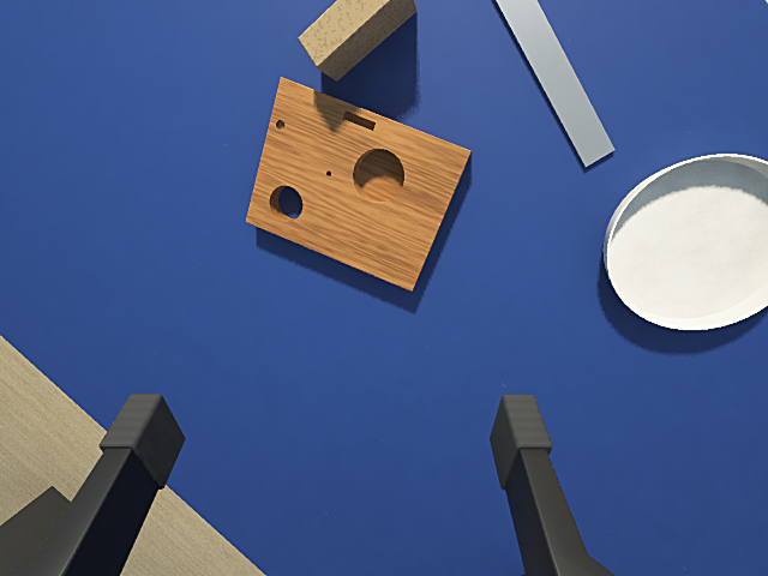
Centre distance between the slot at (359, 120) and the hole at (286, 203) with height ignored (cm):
8.4 centimeters
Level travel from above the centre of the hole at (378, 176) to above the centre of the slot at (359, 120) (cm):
4.0 centimeters
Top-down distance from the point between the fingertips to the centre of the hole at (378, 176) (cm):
7.4 centimeters
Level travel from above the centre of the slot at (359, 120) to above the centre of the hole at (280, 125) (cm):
6.0 centimeters
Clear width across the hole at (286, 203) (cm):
2.8 centimeters
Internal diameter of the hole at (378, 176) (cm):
3.8 centimeters
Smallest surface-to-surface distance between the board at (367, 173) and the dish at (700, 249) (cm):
10.6 centimeters
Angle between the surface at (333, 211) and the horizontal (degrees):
0°
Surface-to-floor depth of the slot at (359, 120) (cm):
0.6 centimeters
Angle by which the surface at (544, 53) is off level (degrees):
0°
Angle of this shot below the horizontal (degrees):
70°
